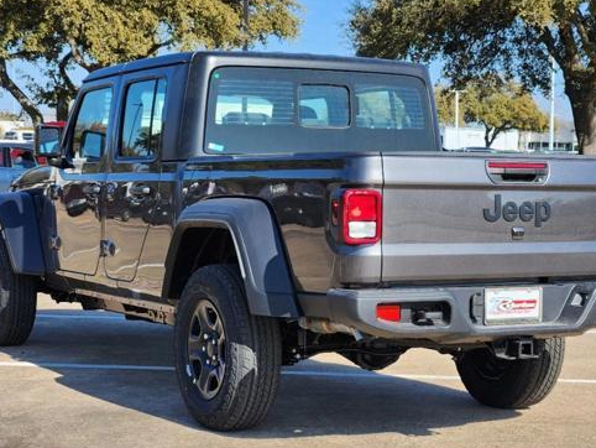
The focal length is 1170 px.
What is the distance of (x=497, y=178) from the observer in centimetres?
567

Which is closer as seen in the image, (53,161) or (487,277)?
(487,277)

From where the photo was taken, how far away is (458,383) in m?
7.85

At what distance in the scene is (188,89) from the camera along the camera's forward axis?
682cm

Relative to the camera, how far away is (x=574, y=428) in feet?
21.2

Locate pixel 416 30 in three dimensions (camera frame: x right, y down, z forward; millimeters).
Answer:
(3285, -5384, 32505)

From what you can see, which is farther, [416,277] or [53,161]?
[53,161]

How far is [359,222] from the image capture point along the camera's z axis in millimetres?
5358

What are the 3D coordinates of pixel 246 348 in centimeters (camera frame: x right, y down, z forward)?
(-26, 63, 597)

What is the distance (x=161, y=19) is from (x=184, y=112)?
28650mm

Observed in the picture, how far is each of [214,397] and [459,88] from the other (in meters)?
31.4

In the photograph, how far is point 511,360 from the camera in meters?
6.92

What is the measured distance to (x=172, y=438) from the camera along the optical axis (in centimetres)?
615

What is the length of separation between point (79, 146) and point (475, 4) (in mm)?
24171

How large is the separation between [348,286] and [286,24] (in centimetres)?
3296

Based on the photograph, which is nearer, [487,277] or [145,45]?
[487,277]

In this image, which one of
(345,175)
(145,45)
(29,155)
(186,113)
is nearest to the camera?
(345,175)

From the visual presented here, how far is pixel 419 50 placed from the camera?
34.4m

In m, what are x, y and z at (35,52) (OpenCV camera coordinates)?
(-7.99, -5.21, 35.84)

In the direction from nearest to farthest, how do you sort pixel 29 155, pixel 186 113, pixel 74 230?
pixel 186 113, pixel 74 230, pixel 29 155

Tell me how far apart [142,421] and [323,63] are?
8.10ft

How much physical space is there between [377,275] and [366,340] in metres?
0.55

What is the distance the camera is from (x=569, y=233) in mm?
5914
